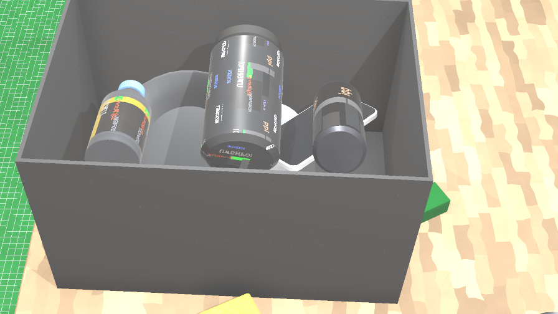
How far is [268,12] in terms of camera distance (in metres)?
0.916

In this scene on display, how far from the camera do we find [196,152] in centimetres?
92.0

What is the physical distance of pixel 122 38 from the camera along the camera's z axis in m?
0.953

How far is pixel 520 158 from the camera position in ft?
3.433

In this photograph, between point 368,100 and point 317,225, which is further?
point 368,100

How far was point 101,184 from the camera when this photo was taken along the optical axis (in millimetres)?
751

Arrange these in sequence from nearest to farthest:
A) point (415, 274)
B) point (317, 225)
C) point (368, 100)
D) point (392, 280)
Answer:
1. point (317, 225)
2. point (392, 280)
3. point (415, 274)
4. point (368, 100)

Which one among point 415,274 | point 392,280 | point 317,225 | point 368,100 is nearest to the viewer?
point 317,225

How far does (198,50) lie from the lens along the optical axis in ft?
3.163

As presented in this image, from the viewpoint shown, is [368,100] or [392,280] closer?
[392,280]

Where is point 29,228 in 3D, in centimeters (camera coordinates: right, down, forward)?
(-58.6, 16.9, 189.1)

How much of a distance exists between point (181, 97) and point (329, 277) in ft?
0.871

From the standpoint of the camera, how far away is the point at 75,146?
0.931 metres

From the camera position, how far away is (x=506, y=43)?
1.192m

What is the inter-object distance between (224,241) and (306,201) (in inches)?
4.21

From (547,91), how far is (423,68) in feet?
0.573

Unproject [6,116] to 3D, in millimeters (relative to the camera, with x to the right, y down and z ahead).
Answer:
(-717, -107, 2119)

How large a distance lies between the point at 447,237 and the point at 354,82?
0.220 m

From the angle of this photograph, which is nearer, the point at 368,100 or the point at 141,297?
the point at 141,297

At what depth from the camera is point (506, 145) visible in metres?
1.060

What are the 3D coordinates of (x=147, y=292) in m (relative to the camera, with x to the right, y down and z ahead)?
(-0.146, 0.151, 0.898)

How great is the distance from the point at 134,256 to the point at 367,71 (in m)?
0.360

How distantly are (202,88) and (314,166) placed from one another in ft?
0.616
